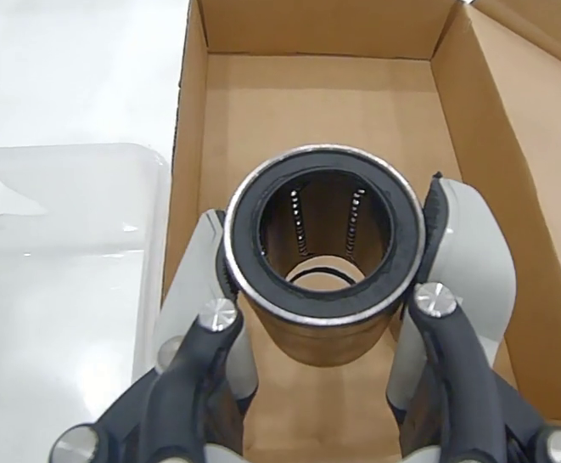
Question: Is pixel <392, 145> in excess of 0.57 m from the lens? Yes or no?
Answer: no

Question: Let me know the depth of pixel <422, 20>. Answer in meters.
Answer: Estimated at 0.32 m.

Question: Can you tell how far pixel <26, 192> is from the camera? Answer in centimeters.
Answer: It's roughly 22 cm from the lens.

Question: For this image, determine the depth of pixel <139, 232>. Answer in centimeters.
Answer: The camera is 27 cm from pixel <139, 232>.

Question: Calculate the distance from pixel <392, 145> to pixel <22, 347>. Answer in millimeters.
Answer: Roughly 283 mm.

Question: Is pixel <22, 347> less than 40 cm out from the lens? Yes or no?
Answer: yes

